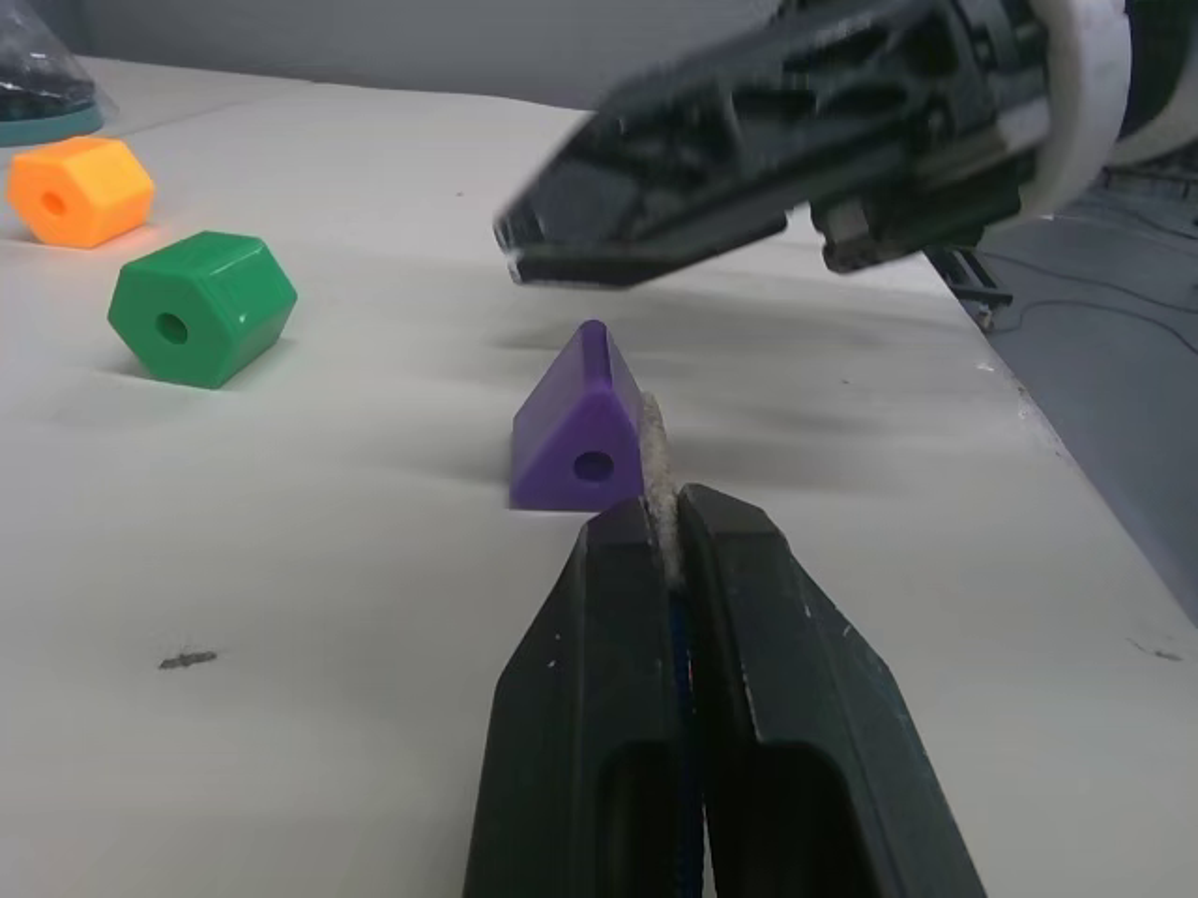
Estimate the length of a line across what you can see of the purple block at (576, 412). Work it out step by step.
True size ≈ 3.8 cm
Edges: (576, 330), (576, 511)
Apparent size = 511 - 330 = 181 px
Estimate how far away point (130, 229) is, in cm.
25.6
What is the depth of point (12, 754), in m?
0.096
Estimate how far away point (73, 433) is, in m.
0.157
